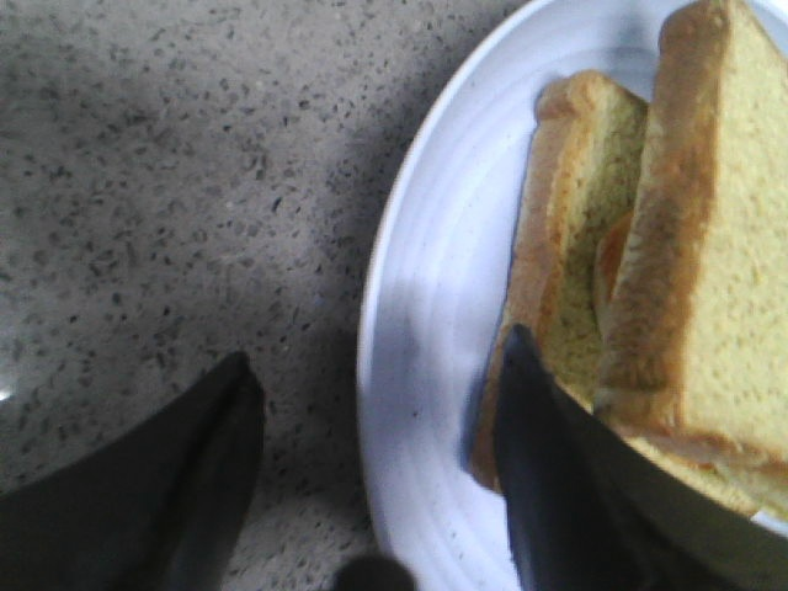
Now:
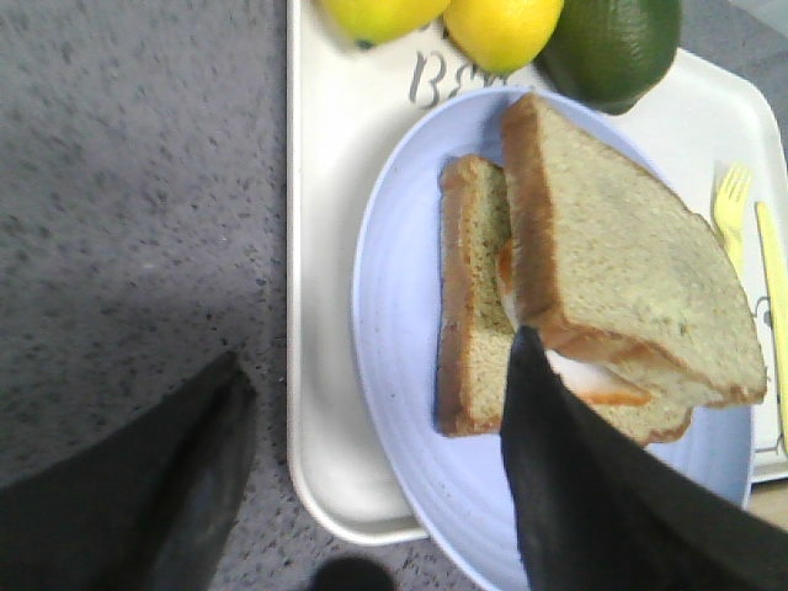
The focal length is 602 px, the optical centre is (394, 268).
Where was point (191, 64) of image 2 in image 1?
out of view
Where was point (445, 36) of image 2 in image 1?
out of view
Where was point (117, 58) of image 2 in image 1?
out of view
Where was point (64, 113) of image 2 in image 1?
out of view
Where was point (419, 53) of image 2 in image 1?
out of view
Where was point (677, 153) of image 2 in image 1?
out of view
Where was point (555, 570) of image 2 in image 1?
on the gripper
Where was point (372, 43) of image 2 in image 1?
out of view
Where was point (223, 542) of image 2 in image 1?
on the gripper
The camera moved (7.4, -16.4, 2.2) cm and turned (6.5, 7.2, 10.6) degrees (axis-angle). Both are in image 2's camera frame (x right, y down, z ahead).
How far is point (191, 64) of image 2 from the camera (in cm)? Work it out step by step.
Same point in image 1: out of view, so can't triangulate
Estimated depth ≈ 22.6 cm
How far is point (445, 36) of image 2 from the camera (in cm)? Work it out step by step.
Same point in image 1: out of view, so can't triangulate
Estimated depth ≈ 29.1 cm
